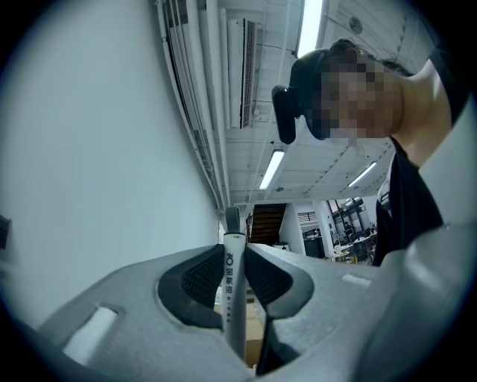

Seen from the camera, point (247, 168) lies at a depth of 8.6 ft.
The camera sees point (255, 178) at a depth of 8.5 ft.
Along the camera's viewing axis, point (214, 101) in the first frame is 3.7 ft out.
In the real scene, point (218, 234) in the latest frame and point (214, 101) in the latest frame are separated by 13.3 ft, point to point.
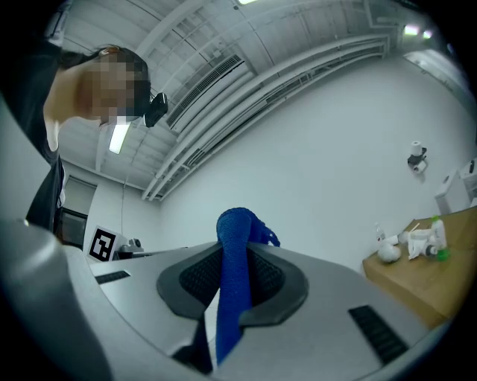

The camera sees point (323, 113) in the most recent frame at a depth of 3.1 ft.
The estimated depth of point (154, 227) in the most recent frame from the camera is 7.5 ft.
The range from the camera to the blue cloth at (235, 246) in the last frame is 0.3 ft.
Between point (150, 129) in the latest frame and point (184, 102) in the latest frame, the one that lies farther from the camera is point (150, 129) in the latest frame.
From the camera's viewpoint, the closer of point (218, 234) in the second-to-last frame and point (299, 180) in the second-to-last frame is point (299, 180) in the second-to-last frame.
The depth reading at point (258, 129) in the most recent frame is 4.8 ft.
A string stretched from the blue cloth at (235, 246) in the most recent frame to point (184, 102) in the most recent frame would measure 5.7 ft.
